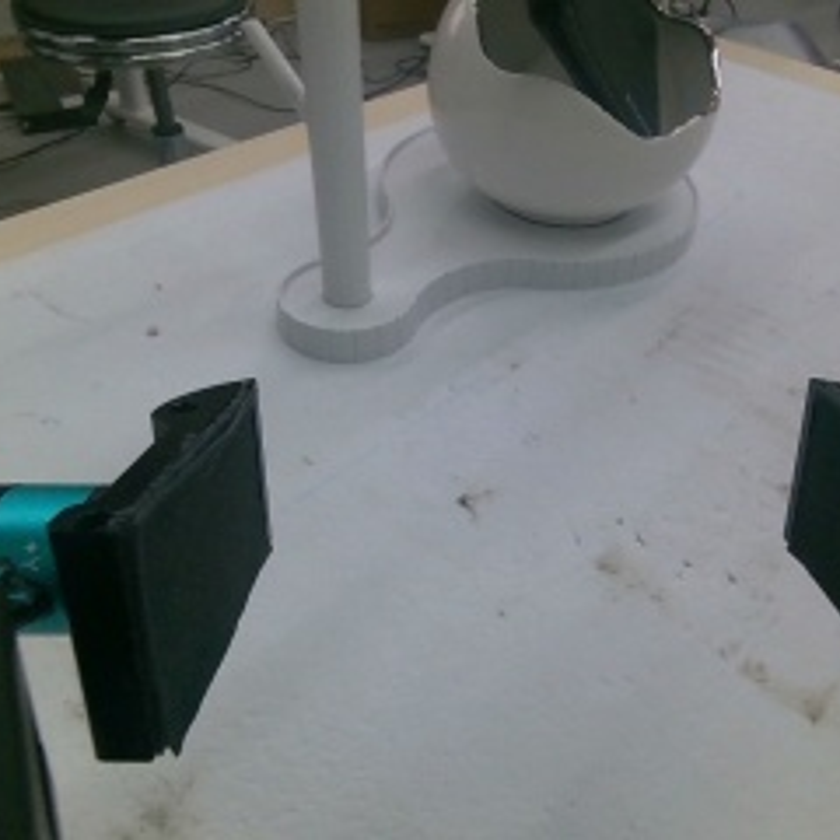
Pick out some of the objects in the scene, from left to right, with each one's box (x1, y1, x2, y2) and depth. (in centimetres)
- black object: [0, 56, 102, 133]; 191.4 cm
- white stand: [276, 0, 696, 364]; 35.4 cm
- white round bowl: [430, 0, 718, 224]; 31.4 cm

